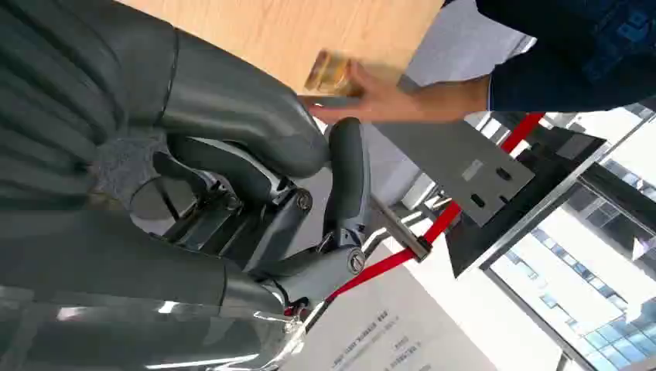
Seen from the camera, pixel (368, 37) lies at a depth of 43 centimeters.
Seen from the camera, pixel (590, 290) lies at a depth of 304 centimeters.
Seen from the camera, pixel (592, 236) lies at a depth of 305 centimeters.
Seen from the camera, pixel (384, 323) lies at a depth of 260 centimeters.
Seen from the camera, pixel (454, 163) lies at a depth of 96 centimeters.
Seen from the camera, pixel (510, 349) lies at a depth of 233 centimeters.
